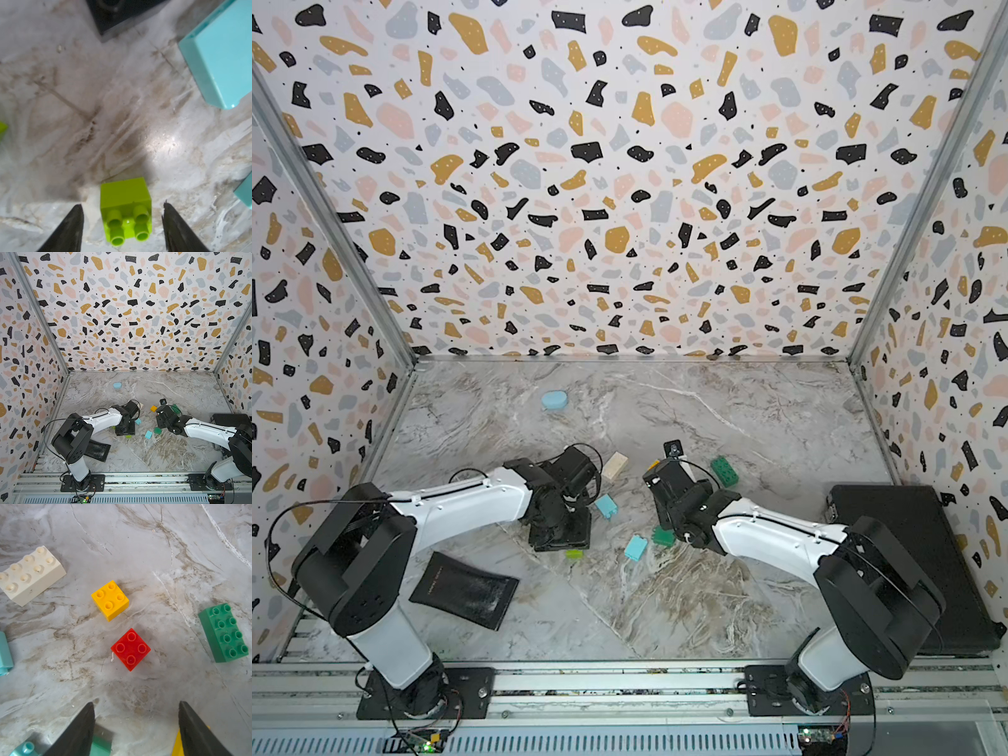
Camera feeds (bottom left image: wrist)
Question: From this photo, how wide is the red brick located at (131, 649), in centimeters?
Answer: 3.1 cm

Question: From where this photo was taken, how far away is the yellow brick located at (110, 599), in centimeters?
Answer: 16.2 cm

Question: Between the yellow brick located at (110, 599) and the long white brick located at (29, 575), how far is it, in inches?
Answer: 3.6 in

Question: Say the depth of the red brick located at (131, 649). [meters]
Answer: 0.151 m

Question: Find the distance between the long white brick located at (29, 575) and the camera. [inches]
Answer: 6.1 in

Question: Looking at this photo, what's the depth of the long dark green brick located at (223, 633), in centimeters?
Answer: 16.9 cm

